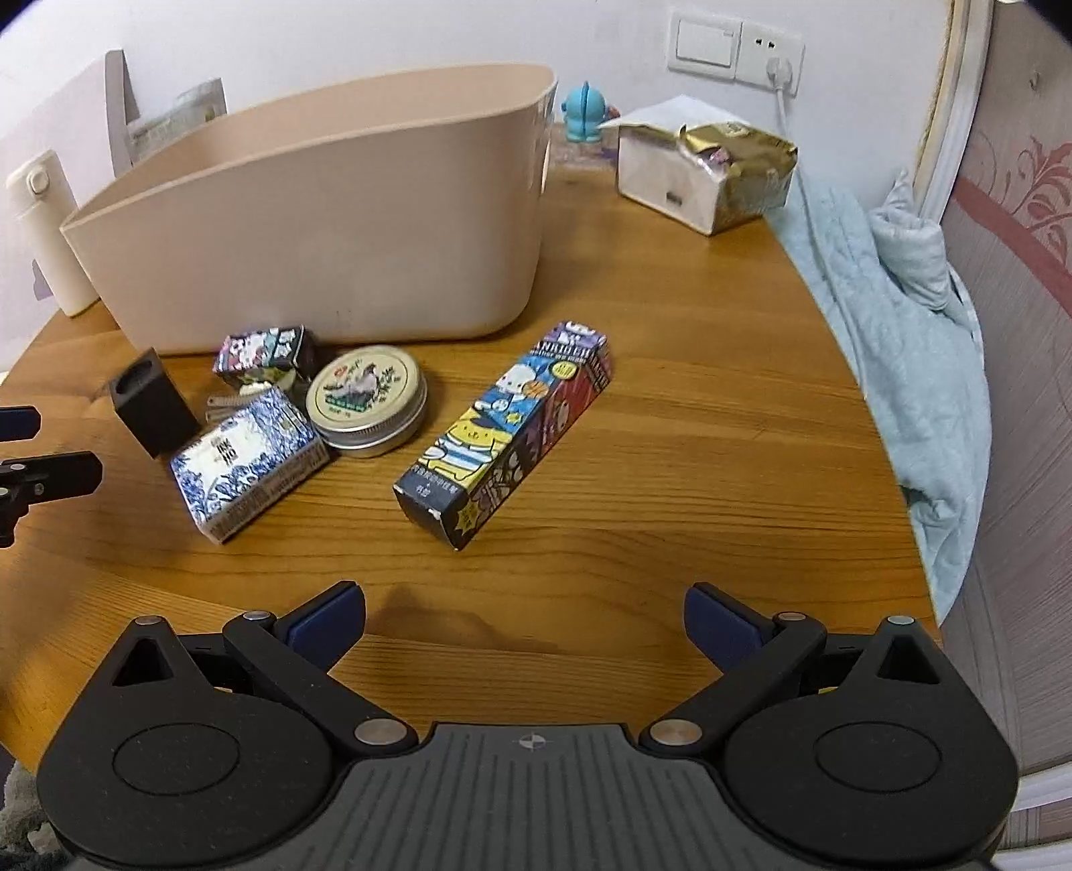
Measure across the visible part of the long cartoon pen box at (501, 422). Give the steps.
Actual size ≈ 3.4 cm
Edges: (477, 400), (541, 457)
Size in the image = √((541 − 477)² + (457 − 400)²) = 86 px
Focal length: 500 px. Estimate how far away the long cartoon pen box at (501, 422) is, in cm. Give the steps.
Distance from the camera = focal length × actual size ÷ size in the image = 500 × 3.4 ÷ 86 = 19.8 cm
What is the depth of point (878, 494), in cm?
19.1
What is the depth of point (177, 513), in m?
0.190
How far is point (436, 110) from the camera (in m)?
0.291
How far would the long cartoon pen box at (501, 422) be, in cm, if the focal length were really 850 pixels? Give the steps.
Distance from the camera = focal length × actual size ÷ size in the image = 850 × 3.4 ÷ 86 = 33.6 cm
